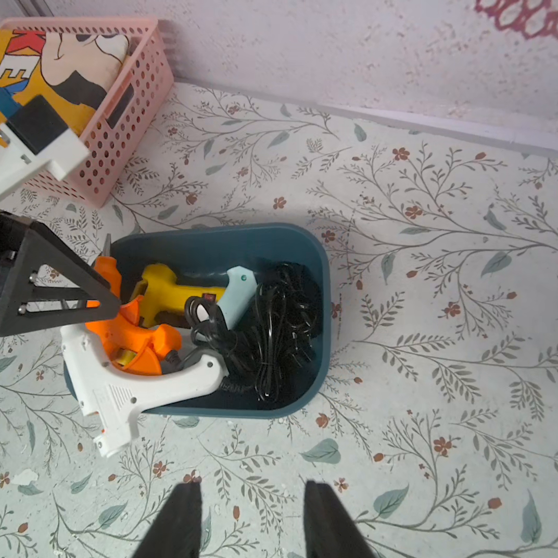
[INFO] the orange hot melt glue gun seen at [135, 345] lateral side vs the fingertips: left
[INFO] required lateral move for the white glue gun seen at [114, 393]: left
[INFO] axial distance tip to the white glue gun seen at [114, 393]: 15 cm
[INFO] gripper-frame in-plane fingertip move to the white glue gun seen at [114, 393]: 11 cm to the left, 9 cm down
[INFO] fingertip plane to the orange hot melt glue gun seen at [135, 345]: 20 cm
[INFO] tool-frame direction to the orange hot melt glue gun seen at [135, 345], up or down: down
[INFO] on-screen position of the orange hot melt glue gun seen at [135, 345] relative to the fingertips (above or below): above
